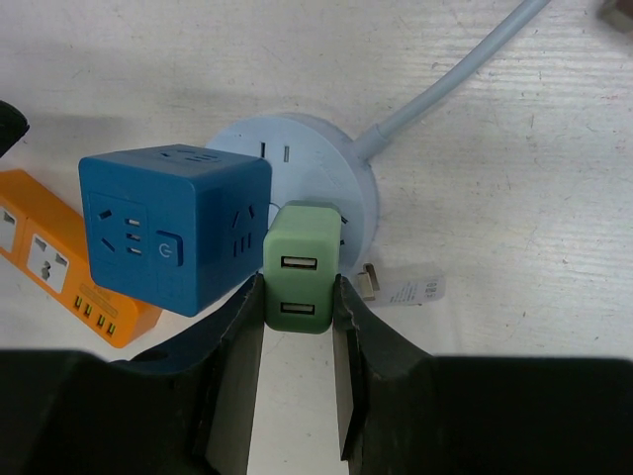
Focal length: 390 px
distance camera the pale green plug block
13.4 centimeters

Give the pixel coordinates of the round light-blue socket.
column 297, row 158

